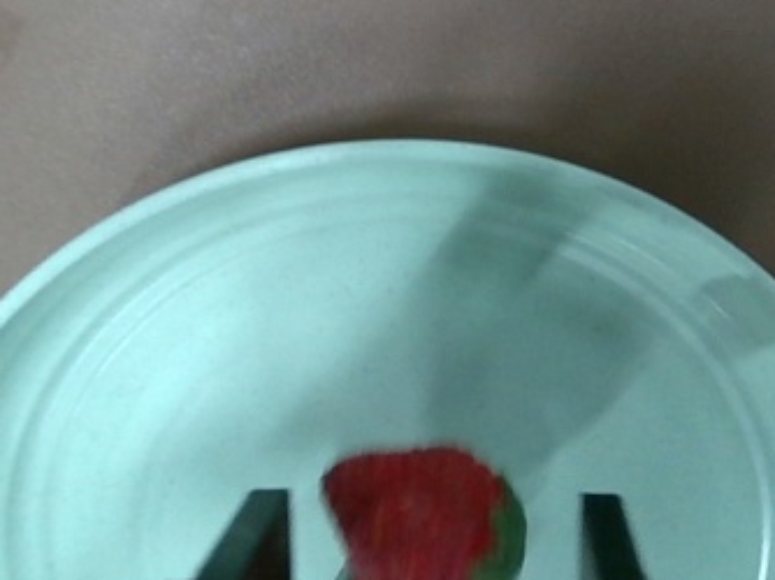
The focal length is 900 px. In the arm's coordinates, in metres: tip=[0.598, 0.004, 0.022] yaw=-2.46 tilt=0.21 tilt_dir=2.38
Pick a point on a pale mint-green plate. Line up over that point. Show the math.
Pale mint-green plate: at (89, 374)
Where the gripper would land: (433, 537)
Gap right in the picture ≈ -0.067 m
Gap up in the picture ≈ 0.025 m
Picture right, in the arm's axes = (cos(yaw), sin(yaw)) = (cos(-2.46), sin(-2.46)) = (-0.777, -0.630)
Picture up, in the arm's axes = (-sin(yaw), cos(yaw)) = (0.630, -0.777)
Move = gap right × picture right + gap up × picture up = -0.067 × (-0.777, -0.630) + 0.025 × (0.630, -0.777) = (0.068, 0.023) m
Target = tip + move = (0.598, 0.004) + (0.068, 0.023) = (0.666, 0.027) m
Distance to move = √(0.068² + 0.023²) = 0.072 m
Already lined up (within 0.02 m)? 0.072 ≥ 0.02, so no
